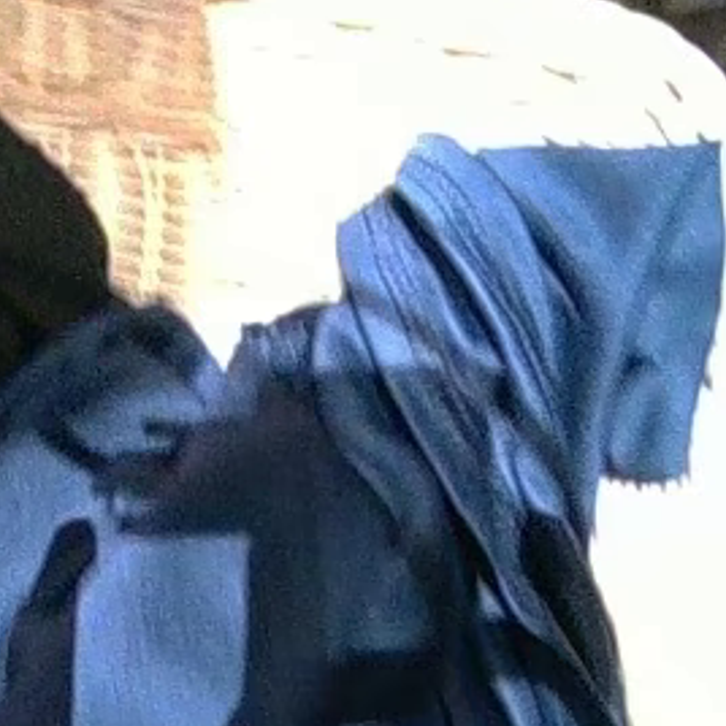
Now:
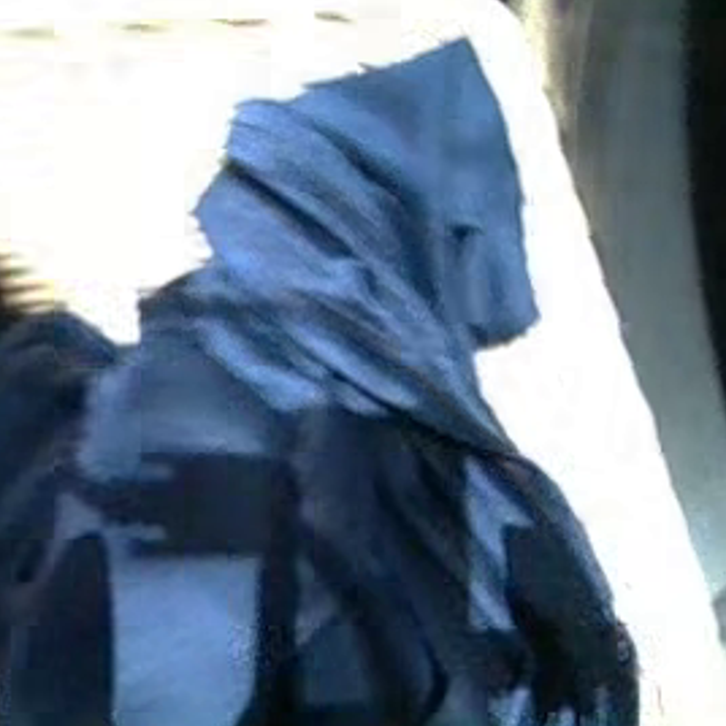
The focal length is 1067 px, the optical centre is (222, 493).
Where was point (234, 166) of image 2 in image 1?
[399, 203]
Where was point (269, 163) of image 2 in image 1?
[440, 214]
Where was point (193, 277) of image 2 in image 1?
[313, 313]
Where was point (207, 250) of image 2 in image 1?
[338, 288]
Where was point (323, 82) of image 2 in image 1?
[532, 146]
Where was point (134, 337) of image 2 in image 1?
[233, 356]
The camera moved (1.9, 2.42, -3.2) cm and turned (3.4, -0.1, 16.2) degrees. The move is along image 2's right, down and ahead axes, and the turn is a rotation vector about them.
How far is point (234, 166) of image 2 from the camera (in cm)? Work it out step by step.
In image 1: (399, 203)
Lens distortion: small
With the camera's turn undone = (399, 203) rotated by (-3.4, 0.1, -16.2) degrees = (320, 232)
Disparity in x = 320 − 234 = 86 px
Pixels from centre = 320 − 222 = 98 px
Depth = (focal length × move right − pixels from centre × move ahead) / disparity = (1067 × 1.9 − 98 × (-3.2)) / 86 = (2027.3 − (-313.6)) / 86 = 2340.9 / 86 = 27.2 cm
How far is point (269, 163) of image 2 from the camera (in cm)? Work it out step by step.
In image 1: (440, 214)
Lens distortion: small
With the camera's turn undone = (440, 214) rotated by (-3.4, 0.1, -16.2) degrees = (362, 231)
Disparity in x = 362 − 269 = 93 px
Pixels from centre = 362 − 222 = 140 px
Depth = (focal length × move right − pixels from centre × move ahead) / disparity = (1067 × 1.9 − 140 × (-3.2)) / 93 = (2027.3 − (-448)) / 93 = 2475.3 / 93 = 26.6 cm
